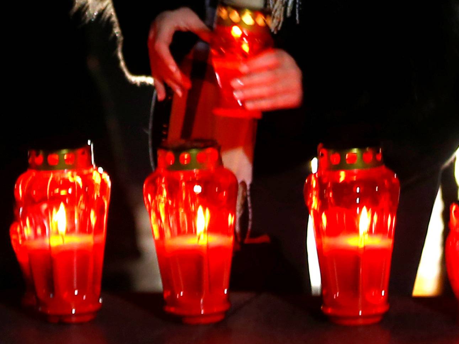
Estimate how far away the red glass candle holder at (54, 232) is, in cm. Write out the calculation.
Endpoints: (65, 148), (50, 320)
Actual size ≈ 21.8 cm
Size in the image = sqrt((65 - 50)^2 + (320 - 148)^2) = 173 px
Focal length ≈ 4190 px
Depth = focal length * actual size / size in the image = 4190 * 21.8 / 173 = 528.0 cm
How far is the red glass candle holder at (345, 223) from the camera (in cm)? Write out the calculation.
Endpoints: (351, 147), (351, 325)
Actual size ≈ 22.3 cm
Size in the image = 325 - 147 = 178 px
Depth = focal length * actual size / size in the image = 4190 * 22.3 / 178 = 524.9 cm
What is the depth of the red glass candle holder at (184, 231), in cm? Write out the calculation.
Endpoints: (190, 140), (190, 324)
Actual size ≈ 23.0 cm
Size in the image = 324 - 140 = 184 px
Depth = focal length * actual size / size in the image = 4190 * 23.0 / 184 = 523.8 cm
